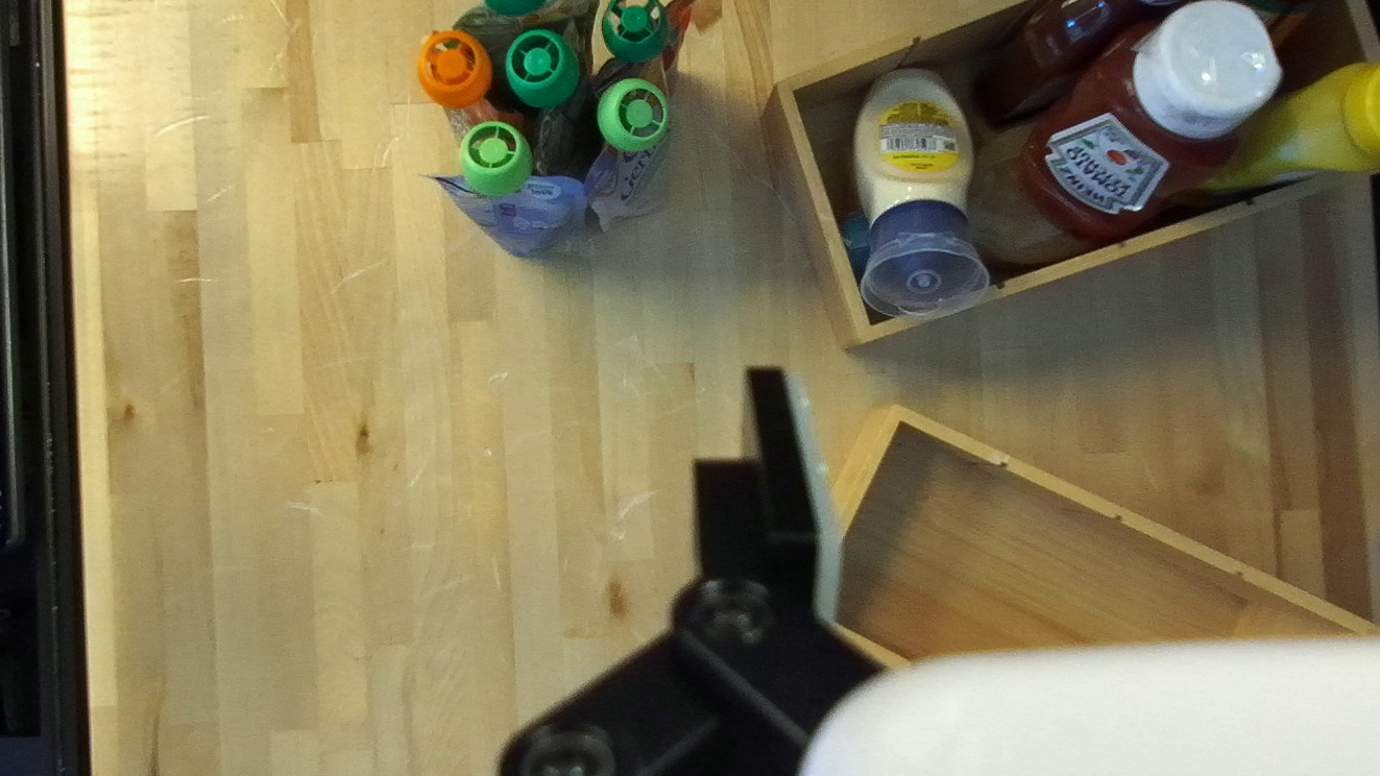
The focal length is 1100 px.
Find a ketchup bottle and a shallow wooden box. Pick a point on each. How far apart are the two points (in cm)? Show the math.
Ketchup bottle: at (1135, 140), depth ~ 49.5 cm
Shallow wooden box: at (815, 100), depth ~ 60.7 cm
Gap across the image ~ 13.8 cm
Depth gap = 60.7 - 49.5 = 11.2 cm
Total distance = sqrt(gap across the image**2 + depth gap**2) = sqrt(13.8**2 + 11.2**2) = 17.8 cm
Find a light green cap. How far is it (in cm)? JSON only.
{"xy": [494, 155], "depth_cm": 48.8}
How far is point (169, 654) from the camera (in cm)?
62.4
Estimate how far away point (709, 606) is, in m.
0.106
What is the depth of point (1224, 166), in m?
0.497
